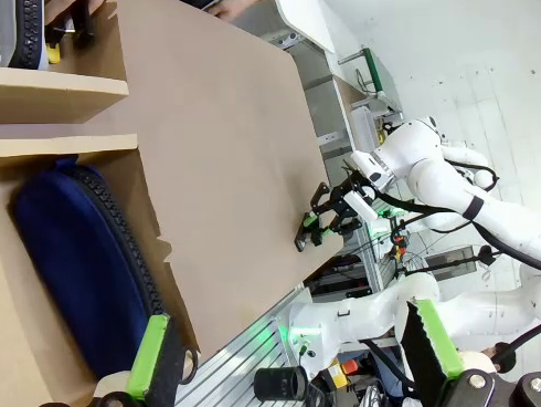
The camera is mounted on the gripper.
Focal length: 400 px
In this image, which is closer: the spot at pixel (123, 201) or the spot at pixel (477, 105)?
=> The spot at pixel (123, 201).
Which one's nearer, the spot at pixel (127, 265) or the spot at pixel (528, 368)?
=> The spot at pixel (127, 265).
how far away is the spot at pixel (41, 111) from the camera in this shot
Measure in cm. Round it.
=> About 35 cm.
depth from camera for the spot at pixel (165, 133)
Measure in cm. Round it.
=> About 58 cm.
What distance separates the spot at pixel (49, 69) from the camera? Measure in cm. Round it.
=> About 40 cm.
